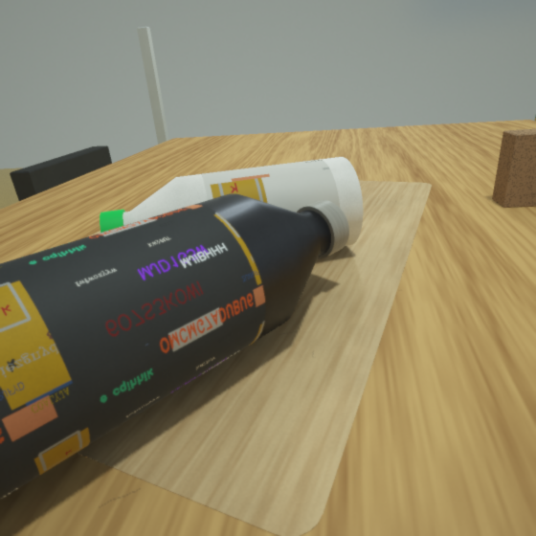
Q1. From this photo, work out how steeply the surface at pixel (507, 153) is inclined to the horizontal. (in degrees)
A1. 89

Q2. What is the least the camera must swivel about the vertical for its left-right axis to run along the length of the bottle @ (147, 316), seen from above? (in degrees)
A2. 44

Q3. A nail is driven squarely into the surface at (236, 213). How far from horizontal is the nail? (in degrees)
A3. 67

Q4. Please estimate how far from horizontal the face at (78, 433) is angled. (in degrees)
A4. 71

